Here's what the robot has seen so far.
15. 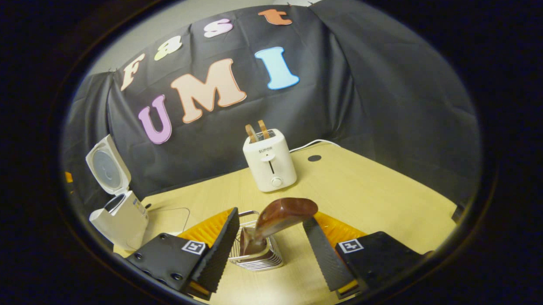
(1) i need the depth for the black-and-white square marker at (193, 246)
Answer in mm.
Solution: 58 mm
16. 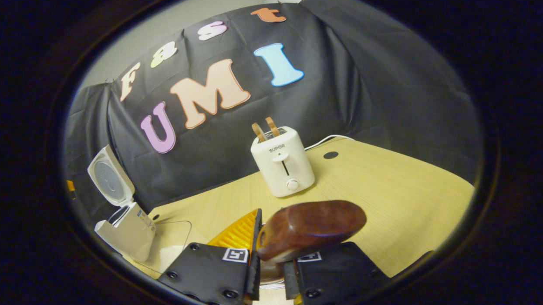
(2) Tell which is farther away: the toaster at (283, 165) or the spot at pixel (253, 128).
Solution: The spot at pixel (253, 128)
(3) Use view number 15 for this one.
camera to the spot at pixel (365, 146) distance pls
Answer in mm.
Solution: 693 mm
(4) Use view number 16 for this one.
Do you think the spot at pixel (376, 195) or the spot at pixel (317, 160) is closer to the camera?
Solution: The spot at pixel (376, 195)
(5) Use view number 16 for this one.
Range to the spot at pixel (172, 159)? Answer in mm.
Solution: 650 mm
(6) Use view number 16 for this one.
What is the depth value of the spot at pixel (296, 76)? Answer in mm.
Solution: 573 mm
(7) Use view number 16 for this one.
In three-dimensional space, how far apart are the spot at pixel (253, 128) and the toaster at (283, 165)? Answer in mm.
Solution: 159 mm
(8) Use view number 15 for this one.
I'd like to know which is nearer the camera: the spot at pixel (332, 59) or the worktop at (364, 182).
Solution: The worktop at (364, 182)
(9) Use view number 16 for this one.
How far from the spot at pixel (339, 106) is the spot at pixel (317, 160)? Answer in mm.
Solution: 356 mm
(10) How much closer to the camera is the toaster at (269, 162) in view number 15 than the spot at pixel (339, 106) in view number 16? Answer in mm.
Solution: 234 mm
